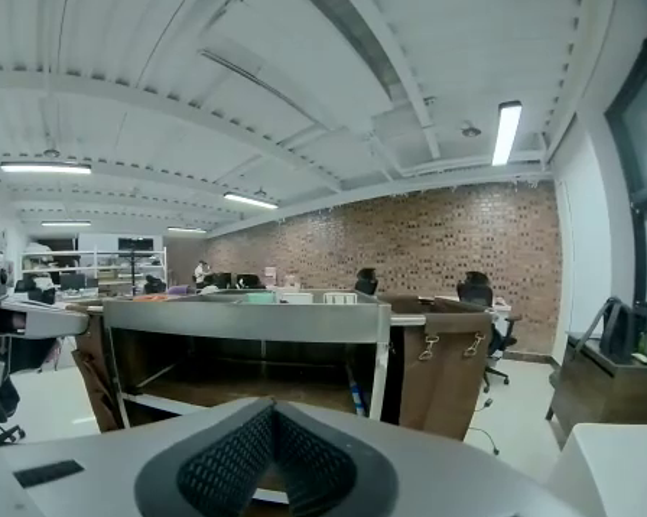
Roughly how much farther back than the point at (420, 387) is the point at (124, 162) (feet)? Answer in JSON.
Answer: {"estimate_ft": 6.1}
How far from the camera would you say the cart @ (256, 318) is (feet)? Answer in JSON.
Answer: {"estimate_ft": 1.4}
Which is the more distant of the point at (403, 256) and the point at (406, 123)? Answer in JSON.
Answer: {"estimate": "point at (403, 256)"}
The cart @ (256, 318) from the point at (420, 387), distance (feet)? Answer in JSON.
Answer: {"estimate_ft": 1.4}
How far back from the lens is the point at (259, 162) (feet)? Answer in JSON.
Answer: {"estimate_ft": 10.4}
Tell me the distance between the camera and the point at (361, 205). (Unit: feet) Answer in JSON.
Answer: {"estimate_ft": 13.1}
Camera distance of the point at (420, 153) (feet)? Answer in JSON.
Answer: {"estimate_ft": 10.1}
